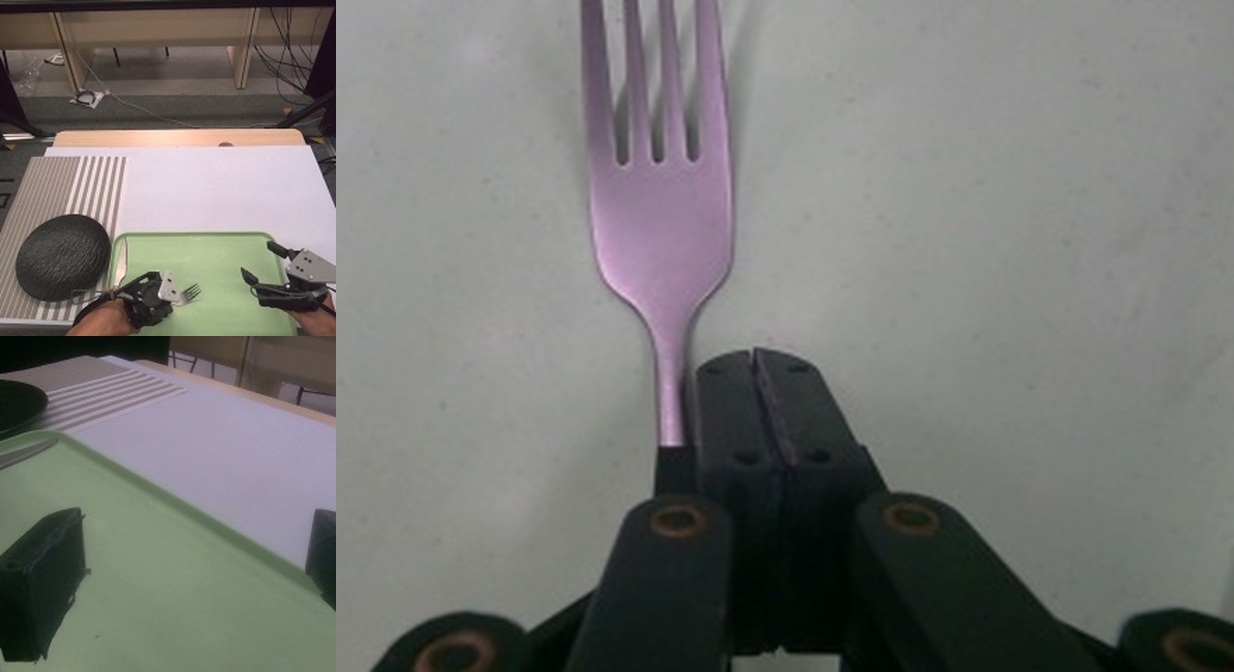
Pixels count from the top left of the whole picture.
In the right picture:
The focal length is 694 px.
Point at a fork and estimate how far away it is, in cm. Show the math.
Location: (659, 218)
Endpoints: (590, 214), (730, 206)
Span in the image = √((730 - 590)² + (214 - 206)²) = 140 px
True span ≈ 2.4 cm
Depth = focal length × true span / span in the image = 694 × 2.4 / 140 = 11.9 cm
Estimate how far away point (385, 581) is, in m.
0.110
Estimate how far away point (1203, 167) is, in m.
0.121
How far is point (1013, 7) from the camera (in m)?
0.125
